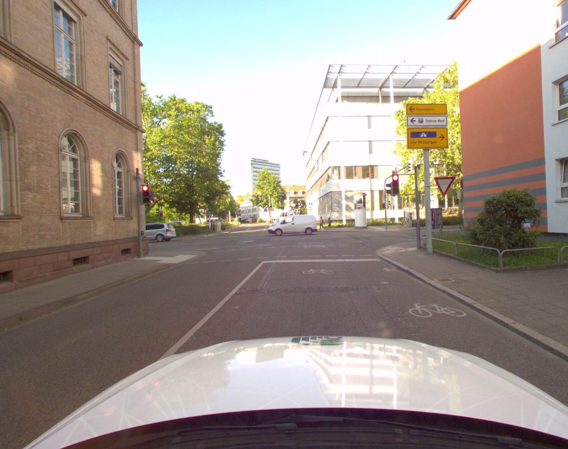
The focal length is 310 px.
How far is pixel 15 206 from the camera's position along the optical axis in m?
8.49

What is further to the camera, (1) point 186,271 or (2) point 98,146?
(2) point 98,146

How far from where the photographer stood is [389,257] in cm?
1105

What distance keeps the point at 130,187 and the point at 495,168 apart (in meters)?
16.6

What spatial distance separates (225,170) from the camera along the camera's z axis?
45823 millimetres

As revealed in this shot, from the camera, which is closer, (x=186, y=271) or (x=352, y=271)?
(x=352, y=271)

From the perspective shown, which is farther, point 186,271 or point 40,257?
point 186,271

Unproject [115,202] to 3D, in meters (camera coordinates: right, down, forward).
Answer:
(-6.87, -0.92, 13.72)

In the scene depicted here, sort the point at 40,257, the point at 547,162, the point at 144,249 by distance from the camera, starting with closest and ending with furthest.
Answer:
the point at 40,257 → the point at 547,162 → the point at 144,249

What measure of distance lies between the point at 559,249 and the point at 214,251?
47.0 feet

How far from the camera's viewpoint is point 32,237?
9007 millimetres

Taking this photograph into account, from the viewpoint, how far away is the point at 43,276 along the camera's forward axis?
9162 mm

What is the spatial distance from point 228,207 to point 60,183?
4792 cm

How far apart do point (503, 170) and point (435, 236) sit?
4.72 m

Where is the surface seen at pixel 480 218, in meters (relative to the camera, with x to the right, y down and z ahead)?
(5.98, -0.19, 8.93)

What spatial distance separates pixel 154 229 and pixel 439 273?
26.0 metres

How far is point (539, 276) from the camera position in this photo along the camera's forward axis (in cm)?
632

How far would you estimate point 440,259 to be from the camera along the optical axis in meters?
9.62

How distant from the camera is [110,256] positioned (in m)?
12.7

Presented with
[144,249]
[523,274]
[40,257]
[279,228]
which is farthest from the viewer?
[279,228]

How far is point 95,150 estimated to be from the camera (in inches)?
471

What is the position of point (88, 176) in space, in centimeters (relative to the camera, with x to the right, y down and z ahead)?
(-668, -167, 1155)

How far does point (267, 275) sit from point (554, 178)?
10.9 meters
